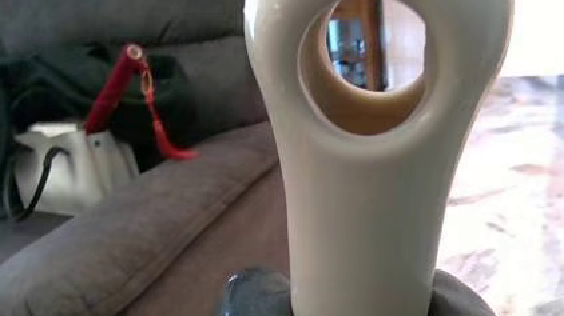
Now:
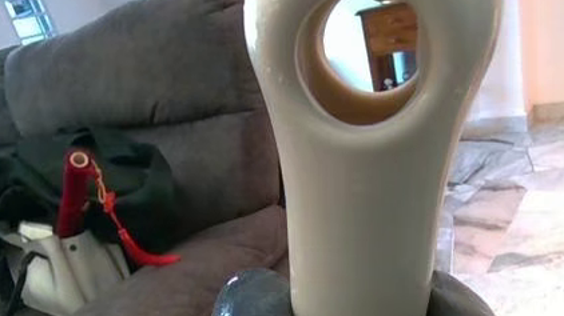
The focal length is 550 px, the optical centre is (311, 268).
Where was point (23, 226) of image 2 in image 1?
[37, 127]
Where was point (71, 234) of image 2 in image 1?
[97, 129]
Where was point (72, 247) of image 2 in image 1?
[96, 143]
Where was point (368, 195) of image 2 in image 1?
moved
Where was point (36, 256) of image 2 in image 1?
[59, 151]
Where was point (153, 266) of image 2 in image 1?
[173, 159]
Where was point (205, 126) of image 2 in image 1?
[214, 45]
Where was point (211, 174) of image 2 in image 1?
[220, 87]
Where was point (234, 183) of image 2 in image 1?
[239, 97]
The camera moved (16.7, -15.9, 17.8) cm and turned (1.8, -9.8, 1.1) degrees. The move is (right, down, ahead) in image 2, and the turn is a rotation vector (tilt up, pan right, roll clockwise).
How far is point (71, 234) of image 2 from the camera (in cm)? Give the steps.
Match in image 1: (97, 129)
Lens distortion: small
With the camera's turn undone = (97, 129) rotated by (-1.8, 9.8, -1.1) degrees = (198, 157)
Parallax in x = 198 − 71 = 127 px
Pixels from centre = 198 − 311 = -113 px
Depth = (focal length × move right − pixels from centre × move ahead) / parallax = (550 × 16.7 − (-113) × 17.8) / 127 = (9185 − (-2011.4)) / 127 = 11196.4 / 127 = 88.2 cm
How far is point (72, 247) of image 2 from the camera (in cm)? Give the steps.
Match in image 1: (96, 143)
Lens distortion: small
With the camera's turn undone = (96, 143) rotated by (-1.8, 9.8, -1.1) degrees = (198, 170)
Parallax in x = 198 − 72 = 126 px
Pixels from centre = 198 − 311 = -113 px
Depth = (focal length × move right − pixels from centre × move ahead) / parallax = (550 × 16.7 − (-113) × 17.8) / 126 = (9185 − (-2011.4)) / 126 = 11196.4 / 126 = 88.9 cm
